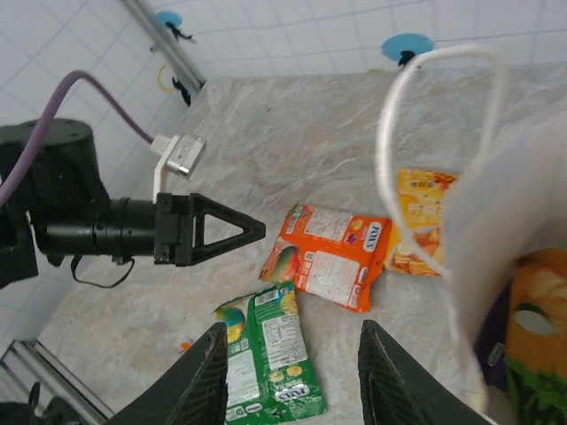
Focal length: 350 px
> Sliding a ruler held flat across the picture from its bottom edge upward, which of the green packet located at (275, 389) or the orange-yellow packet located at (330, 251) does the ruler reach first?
the green packet
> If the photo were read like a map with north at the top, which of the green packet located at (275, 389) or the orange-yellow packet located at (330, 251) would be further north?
the orange-yellow packet
